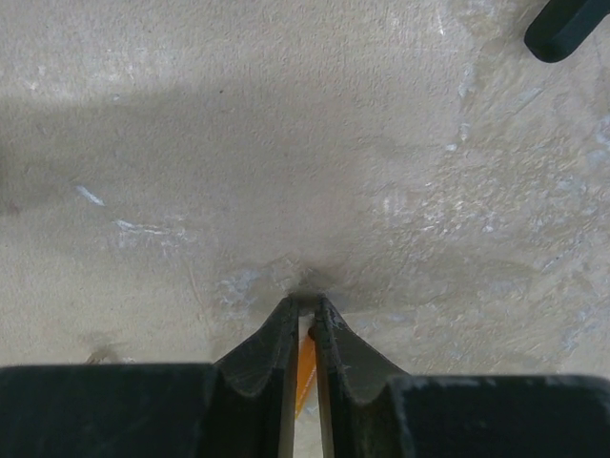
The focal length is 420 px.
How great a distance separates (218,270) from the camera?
0.478 feet

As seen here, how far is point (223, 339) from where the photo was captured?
159mm

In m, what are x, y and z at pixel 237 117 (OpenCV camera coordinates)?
(-0.020, -0.033, 0.123)

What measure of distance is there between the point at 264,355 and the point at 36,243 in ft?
0.332

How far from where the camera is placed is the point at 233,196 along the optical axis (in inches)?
5.25

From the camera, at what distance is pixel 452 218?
136 millimetres

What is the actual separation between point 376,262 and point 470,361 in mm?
61

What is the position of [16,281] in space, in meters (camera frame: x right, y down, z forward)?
(-0.103, 0.019, 0.148)

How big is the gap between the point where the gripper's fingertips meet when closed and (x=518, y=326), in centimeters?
8.1

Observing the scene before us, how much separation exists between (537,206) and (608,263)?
0.124 feet

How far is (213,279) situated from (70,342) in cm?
6.6

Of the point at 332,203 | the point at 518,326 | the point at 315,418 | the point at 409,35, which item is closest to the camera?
the point at 409,35

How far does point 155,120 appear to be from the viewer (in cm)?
12.3

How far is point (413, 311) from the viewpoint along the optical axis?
152 millimetres

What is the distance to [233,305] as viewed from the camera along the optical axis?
0.152 meters

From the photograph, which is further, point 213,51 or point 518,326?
point 518,326

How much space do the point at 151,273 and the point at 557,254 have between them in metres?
0.142

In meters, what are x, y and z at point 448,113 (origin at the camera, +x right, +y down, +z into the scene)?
(0.042, -0.034, 0.121)

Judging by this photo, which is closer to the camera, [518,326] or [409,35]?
[409,35]

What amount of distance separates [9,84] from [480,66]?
0.134 meters

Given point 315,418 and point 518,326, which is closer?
point 518,326

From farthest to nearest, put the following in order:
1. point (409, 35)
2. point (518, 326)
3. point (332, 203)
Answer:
point (518, 326)
point (332, 203)
point (409, 35)

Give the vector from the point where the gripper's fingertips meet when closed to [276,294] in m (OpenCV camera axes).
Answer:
(-0.011, -0.005, 0.002)

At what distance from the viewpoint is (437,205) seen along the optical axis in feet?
0.439

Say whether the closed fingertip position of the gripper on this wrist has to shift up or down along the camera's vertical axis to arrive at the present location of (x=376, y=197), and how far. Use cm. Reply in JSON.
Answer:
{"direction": "up", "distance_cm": 3.8}

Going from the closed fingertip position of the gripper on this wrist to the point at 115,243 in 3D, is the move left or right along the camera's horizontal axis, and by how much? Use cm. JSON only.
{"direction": "left", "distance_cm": 6.5}

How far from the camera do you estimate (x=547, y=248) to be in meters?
0.140
